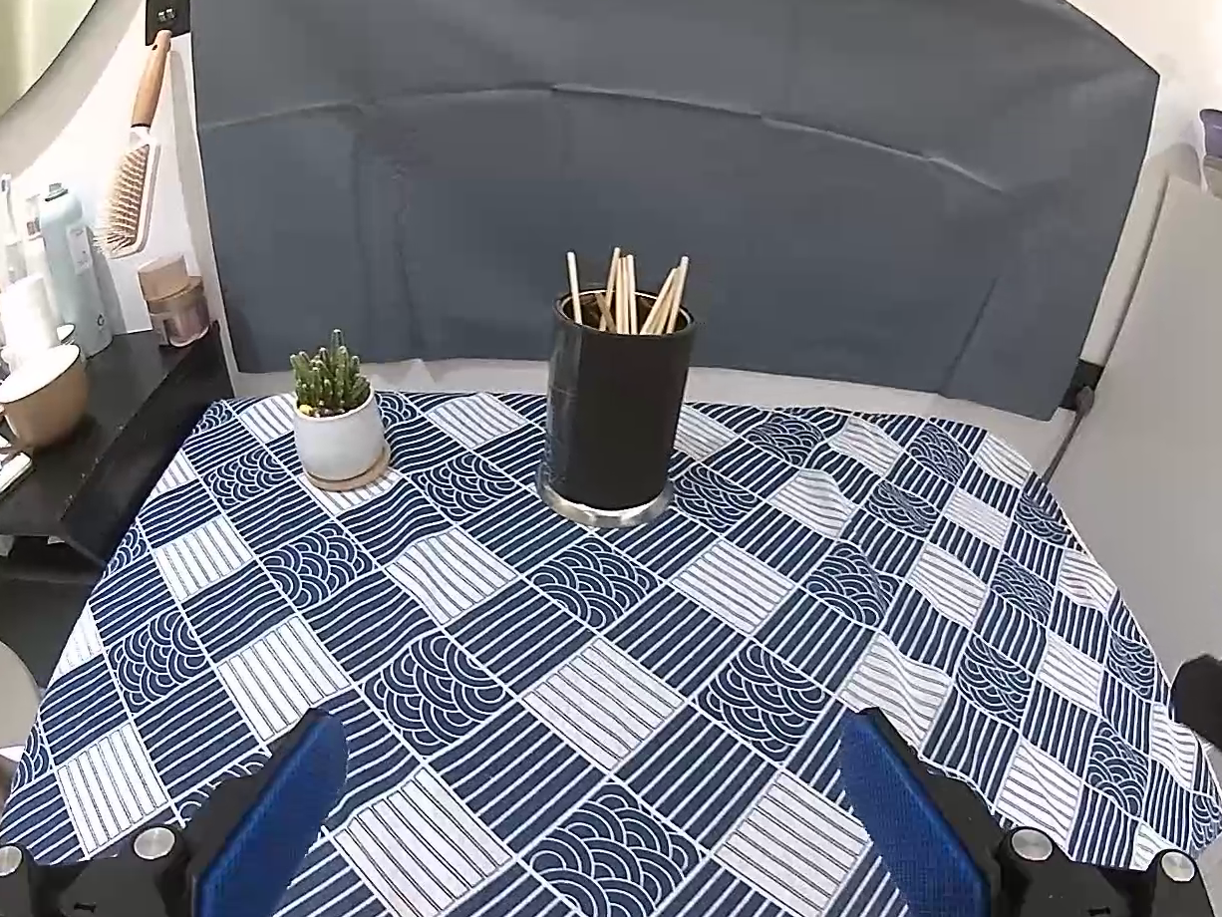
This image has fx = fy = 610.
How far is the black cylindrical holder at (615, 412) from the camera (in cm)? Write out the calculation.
Physical span: about 10.0 cm
Edges: (548, 406), (678, 421)
Span in pixels = sqrt((678 - 548)^2 + (421 - 406)^2) = 131 px
Distance = focal length * physical span / span in pixels = 610 * 10.0 / 131 = 46.6 cm
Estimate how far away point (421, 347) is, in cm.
65.9
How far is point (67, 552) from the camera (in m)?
0.40
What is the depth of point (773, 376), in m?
0.71
